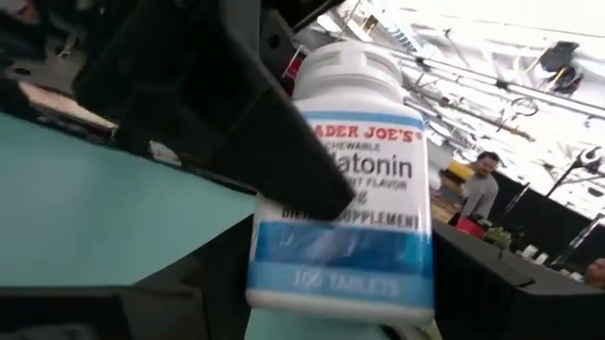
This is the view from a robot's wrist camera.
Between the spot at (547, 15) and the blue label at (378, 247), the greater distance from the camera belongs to the spot at (547, 15).
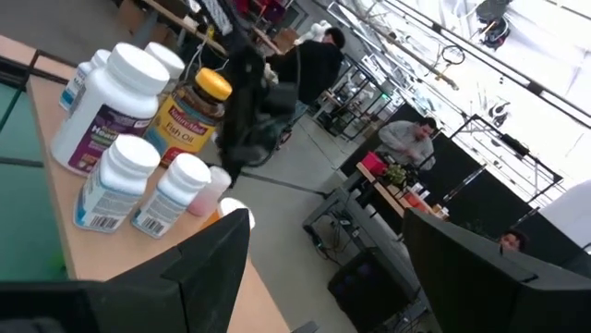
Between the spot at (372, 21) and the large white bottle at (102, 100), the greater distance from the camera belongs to the spot at (372, 21).
